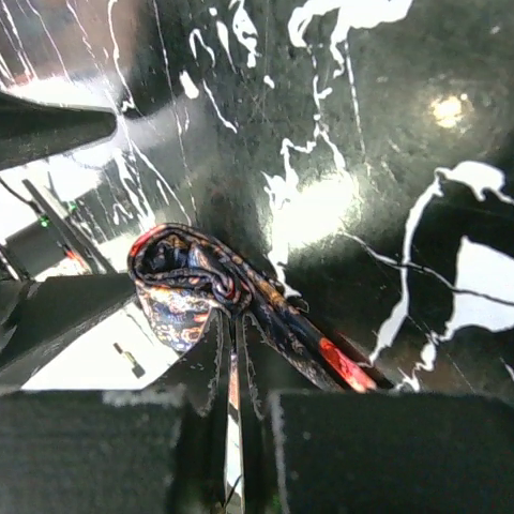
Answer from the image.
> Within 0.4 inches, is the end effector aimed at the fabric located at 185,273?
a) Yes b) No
b
